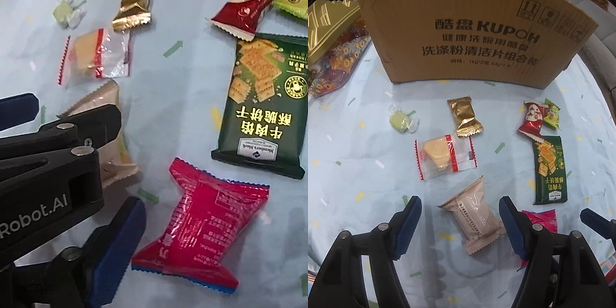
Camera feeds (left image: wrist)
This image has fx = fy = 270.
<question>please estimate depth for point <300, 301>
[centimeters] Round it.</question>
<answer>12 cm.</answer>
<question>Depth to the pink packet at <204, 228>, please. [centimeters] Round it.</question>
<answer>Around 12 cm.</answer>
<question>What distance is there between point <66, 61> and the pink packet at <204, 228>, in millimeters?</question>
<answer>Roughly 166 mm in a straight line.</answer>
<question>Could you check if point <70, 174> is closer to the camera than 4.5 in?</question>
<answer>Yes</answer>
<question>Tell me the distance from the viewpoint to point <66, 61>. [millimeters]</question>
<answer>202 mm, roughly.</answer>
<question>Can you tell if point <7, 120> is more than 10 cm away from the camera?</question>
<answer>Yes</answer>
